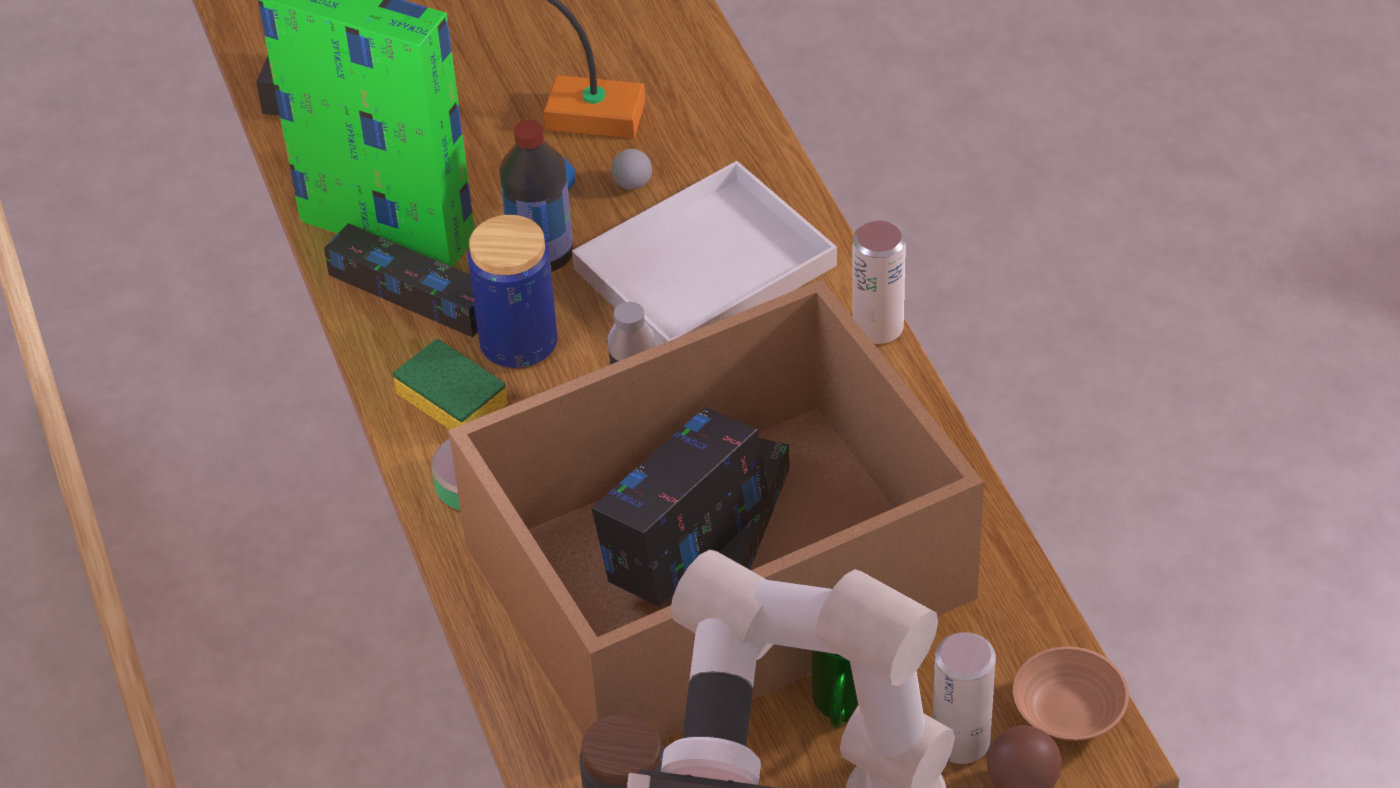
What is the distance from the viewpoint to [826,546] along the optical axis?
8.399 feet

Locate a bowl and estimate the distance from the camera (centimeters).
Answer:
(1071, 693), 264.5 centimeters

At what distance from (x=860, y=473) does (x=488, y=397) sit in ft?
1.257

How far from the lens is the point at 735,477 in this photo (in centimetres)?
270.6

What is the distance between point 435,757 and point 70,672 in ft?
1.592

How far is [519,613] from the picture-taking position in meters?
2.689

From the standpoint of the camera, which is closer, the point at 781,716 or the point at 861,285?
the point at 781,716

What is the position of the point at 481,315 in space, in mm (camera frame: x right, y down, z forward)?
(-222, -80, 2913)

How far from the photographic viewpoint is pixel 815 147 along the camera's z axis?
13.662ft

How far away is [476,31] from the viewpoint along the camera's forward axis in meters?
3.323

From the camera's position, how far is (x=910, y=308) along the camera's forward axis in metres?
3.936

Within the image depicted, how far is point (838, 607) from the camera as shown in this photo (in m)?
2.305

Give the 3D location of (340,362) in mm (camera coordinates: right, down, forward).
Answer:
(-373, -33, 2973)

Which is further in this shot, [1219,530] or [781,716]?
[1219,530]

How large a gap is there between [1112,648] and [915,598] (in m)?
0.912

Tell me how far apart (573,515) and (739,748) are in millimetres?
564

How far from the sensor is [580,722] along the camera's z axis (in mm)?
2626

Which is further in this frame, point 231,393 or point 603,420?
point 231,393

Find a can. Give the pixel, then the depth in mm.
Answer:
(879,280), 2886 mm
